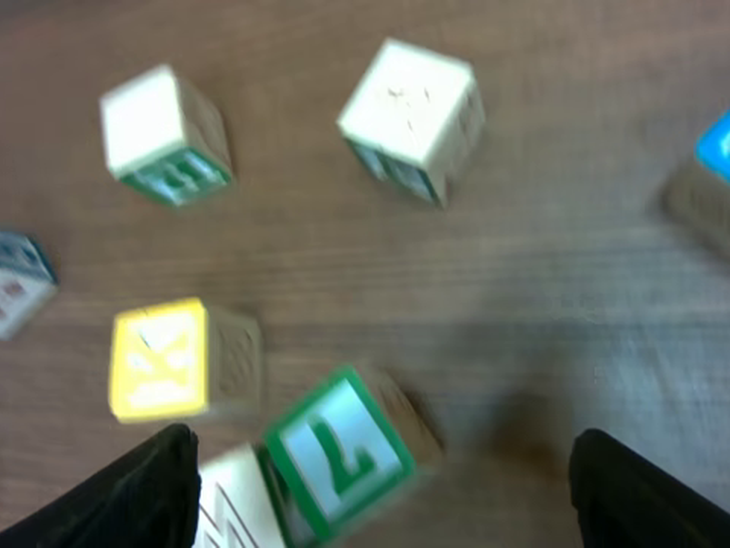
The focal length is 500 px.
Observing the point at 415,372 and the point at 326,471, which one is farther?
the point at 415,372

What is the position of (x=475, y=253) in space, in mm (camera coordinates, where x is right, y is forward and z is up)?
(34, 148, 6)

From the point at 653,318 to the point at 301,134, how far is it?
131mm

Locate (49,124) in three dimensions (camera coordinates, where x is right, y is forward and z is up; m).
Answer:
(-0.144, 0.233, 0.068)

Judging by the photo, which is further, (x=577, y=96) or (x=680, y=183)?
(x=577, y=96)

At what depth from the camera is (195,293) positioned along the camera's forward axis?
180mm

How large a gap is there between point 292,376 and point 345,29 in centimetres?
13.0

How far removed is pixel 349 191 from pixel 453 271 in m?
0.047

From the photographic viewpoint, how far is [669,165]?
0.135 metres

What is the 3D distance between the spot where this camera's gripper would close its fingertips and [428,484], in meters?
0.049

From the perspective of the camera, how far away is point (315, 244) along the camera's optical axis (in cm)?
16.8

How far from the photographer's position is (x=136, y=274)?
192 millimetres

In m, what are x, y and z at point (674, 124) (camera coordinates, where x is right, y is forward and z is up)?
(0.090, 0.137, 0.044)

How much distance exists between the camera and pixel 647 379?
12.3 cm

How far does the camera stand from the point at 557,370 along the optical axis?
0.132 meters

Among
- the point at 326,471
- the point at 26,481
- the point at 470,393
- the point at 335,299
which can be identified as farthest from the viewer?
the point at 26,481

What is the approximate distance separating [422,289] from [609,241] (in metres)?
0.056

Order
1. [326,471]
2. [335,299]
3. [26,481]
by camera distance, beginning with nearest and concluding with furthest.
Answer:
[326,471]
[335,299]
[26,481]

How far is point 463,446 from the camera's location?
0.135m

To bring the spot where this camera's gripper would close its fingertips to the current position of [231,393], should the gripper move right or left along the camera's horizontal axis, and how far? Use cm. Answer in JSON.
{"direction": "left", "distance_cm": 4.4}

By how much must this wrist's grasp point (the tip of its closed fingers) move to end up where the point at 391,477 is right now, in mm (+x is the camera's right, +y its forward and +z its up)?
(0, 17, -11)

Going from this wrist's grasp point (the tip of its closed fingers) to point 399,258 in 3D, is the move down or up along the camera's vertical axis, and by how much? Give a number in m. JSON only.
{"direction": "up", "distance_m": 0.040}

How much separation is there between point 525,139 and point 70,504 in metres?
0.143

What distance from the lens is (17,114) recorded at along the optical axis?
0.243 meters

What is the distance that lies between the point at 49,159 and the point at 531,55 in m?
0.207

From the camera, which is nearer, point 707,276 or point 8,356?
point 707,276

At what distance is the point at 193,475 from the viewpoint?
0.094m
